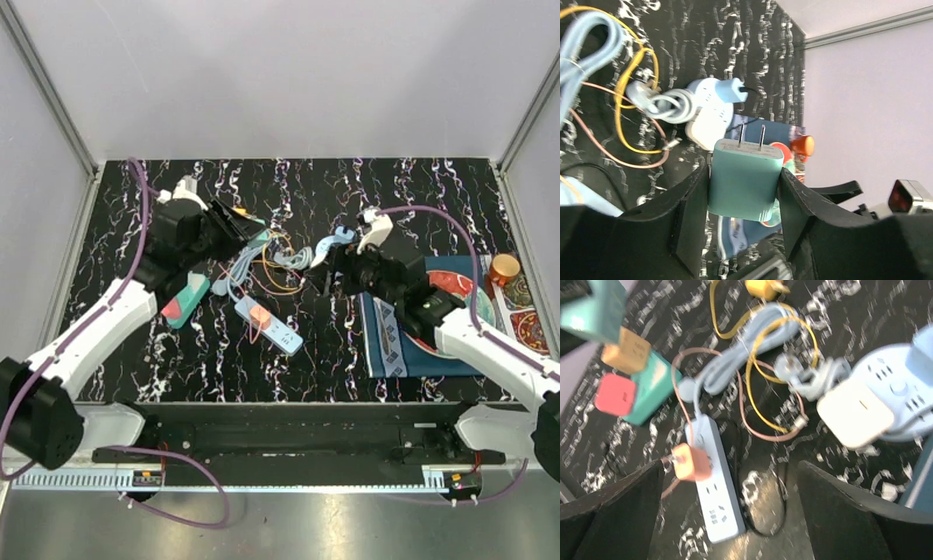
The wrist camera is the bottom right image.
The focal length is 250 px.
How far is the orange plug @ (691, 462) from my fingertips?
16.2 cm away.

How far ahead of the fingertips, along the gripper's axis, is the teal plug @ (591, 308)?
The teal plug @ (591, 308): 7.5 cm.

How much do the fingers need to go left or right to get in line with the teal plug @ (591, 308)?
It's 8.5 cm to the left.

